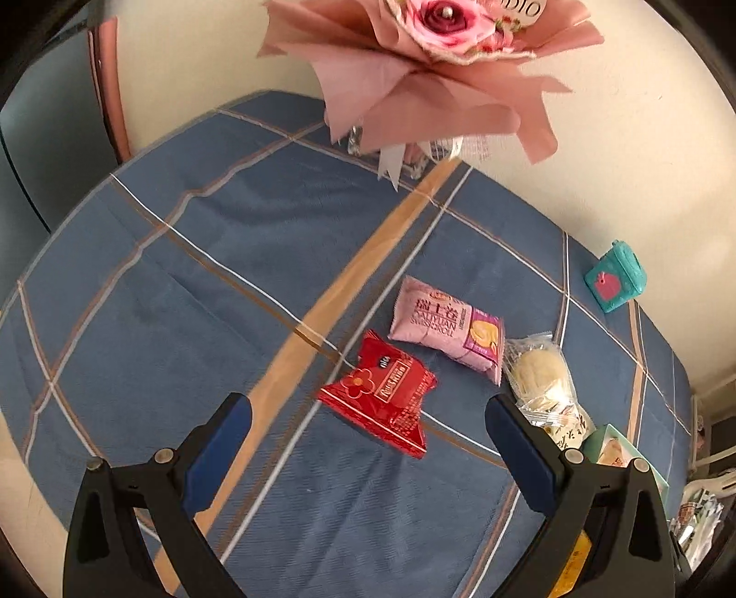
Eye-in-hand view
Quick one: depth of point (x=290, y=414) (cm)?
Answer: roughly 18.5 centimetres
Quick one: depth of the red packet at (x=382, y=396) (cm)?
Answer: roughly 16.4 centimetres
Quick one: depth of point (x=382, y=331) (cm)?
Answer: roughly 22.8 centimetres
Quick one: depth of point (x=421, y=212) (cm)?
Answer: roughly 30.2 centimetres
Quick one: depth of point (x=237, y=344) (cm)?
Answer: roughly 19.7 centimetres
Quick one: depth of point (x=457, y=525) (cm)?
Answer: roughly 16.9 centimetres
